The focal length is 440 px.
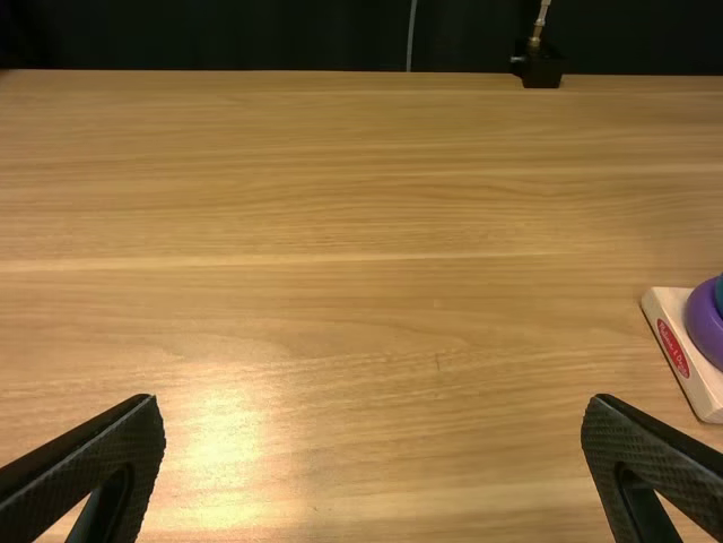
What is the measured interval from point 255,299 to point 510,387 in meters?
0.16

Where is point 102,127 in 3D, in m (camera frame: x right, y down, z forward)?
(-0.260, -0.141, 0.433)

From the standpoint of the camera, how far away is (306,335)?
10.19 inches

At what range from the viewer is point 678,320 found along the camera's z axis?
253mm

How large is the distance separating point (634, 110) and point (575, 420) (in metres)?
0.44

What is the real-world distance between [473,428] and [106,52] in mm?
609

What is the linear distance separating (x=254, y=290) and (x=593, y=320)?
21.5 cm

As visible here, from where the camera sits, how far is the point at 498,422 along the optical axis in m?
0.22

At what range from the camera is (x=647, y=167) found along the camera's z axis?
41.5 cm

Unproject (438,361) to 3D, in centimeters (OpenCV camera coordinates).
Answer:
(4.1, 5.2, 25.0)

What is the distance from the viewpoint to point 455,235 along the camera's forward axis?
0.33 metres

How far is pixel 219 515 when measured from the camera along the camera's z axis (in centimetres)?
18.8

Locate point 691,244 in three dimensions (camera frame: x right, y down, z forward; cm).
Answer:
(24.9, -1.9, 33.4)

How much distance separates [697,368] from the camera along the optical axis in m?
0.23

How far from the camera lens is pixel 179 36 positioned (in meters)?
0.54

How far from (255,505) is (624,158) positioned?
17.12 inches

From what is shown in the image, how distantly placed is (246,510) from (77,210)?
0.884 feet

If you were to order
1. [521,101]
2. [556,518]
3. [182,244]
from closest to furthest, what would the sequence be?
[556,518] → [182,244] → [521,101]

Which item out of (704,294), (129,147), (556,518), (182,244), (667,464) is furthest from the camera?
(129,147)

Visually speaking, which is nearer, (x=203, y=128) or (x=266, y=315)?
(x=266, y=315)

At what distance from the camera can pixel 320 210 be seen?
34.8cm

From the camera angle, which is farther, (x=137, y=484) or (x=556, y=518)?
(x=556, y=518)
